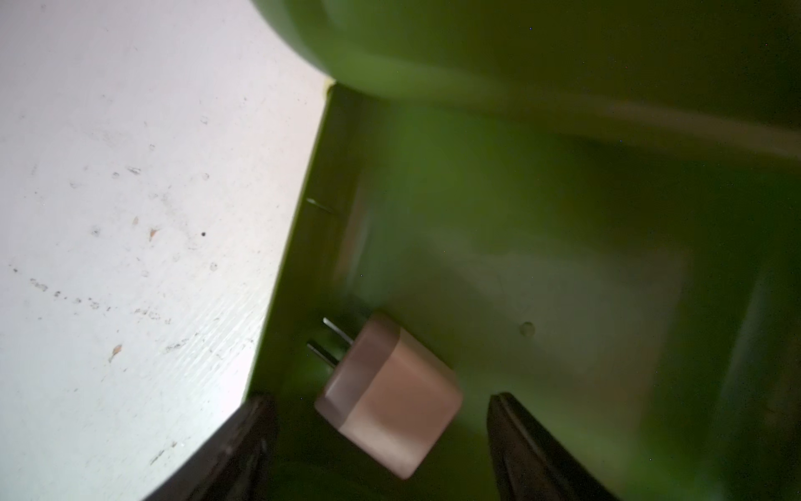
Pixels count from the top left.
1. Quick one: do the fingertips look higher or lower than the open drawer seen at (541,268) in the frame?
Lower.
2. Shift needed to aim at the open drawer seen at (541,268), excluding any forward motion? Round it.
Right 7 cm and up 2 cm.
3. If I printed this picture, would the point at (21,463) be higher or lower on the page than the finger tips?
Lower.
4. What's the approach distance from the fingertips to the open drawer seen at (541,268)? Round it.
5 cm.
